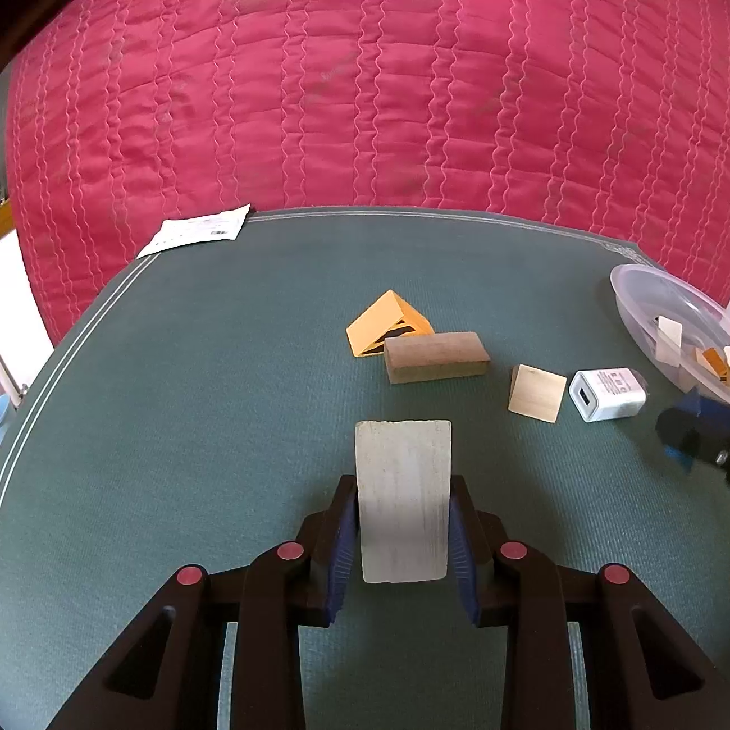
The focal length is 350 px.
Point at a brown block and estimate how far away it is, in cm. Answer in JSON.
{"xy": [442, 356], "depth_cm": 19.7}
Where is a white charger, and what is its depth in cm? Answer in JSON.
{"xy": [601, 393], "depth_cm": 17.6}
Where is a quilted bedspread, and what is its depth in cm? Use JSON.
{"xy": [342, 112], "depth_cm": 34.0}
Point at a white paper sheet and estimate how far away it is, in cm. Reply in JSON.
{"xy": [220, 226], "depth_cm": 35.8}
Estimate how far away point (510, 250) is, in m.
0.36
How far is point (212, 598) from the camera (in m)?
0.06
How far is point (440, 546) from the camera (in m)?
0.11
